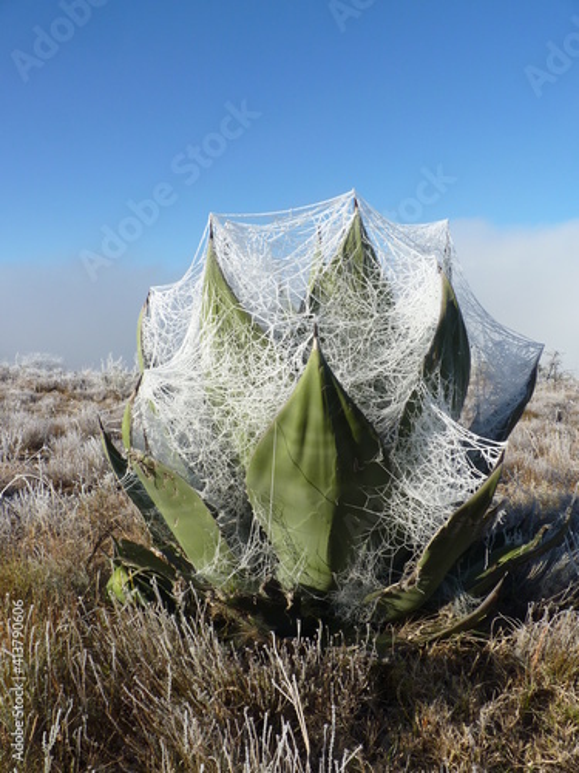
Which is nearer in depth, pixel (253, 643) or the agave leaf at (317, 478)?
the agave leaf at (317, 478)
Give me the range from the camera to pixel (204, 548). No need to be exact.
~237 centimetres
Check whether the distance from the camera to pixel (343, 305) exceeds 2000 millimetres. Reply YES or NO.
YES
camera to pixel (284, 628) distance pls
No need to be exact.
~241 centimetres
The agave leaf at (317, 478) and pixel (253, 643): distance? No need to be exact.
~77 centimetres
